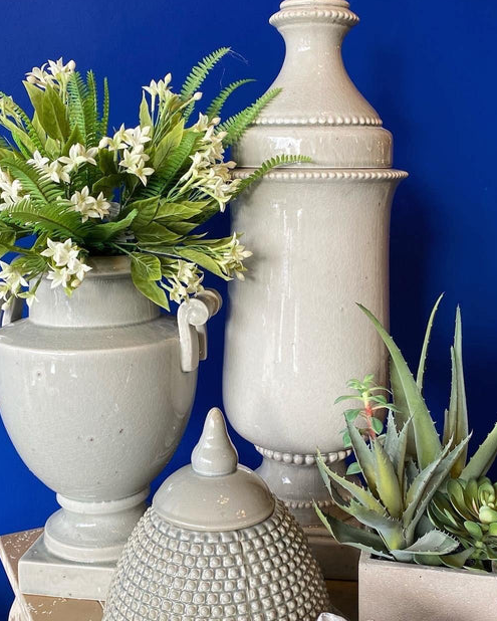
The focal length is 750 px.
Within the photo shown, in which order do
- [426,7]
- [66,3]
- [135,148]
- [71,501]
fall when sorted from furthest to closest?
[426,7] → [66,3] → [71,501] → [135,148]

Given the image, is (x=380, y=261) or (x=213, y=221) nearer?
(x=380, y=261)

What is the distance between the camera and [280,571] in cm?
60

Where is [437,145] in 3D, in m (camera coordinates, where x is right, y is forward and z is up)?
(0.32, 1.28, 0.28)

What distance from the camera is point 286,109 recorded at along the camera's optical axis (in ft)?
2.73

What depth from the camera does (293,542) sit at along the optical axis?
2.06 ft

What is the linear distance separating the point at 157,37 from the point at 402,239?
53cm

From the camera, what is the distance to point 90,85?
2.64ft

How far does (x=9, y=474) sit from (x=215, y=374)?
1.11 ft

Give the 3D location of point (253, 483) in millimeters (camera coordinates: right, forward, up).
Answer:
(4, 628, -144)

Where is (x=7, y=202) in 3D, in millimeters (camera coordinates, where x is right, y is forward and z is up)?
(-225, 694, 101)

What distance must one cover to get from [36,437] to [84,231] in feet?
0.72

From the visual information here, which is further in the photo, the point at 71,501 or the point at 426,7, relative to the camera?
the point at 426,7

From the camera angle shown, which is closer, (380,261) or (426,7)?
(380,261)

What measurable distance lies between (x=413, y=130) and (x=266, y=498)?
818 millimetres

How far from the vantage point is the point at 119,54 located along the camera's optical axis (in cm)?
104

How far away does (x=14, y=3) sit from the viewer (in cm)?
98

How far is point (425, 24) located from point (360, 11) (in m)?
0.12

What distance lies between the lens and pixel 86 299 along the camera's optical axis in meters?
0.77

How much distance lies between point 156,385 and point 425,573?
32 cm

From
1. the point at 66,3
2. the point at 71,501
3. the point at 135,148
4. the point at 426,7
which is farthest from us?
the point at 426,7

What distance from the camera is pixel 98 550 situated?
0.82 meters

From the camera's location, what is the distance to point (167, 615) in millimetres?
577
